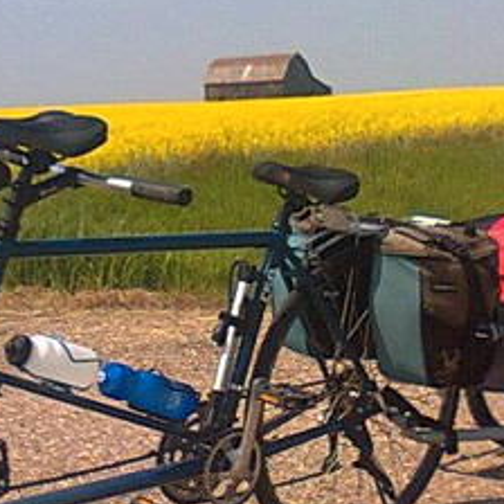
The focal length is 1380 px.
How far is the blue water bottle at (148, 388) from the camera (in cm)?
420.7
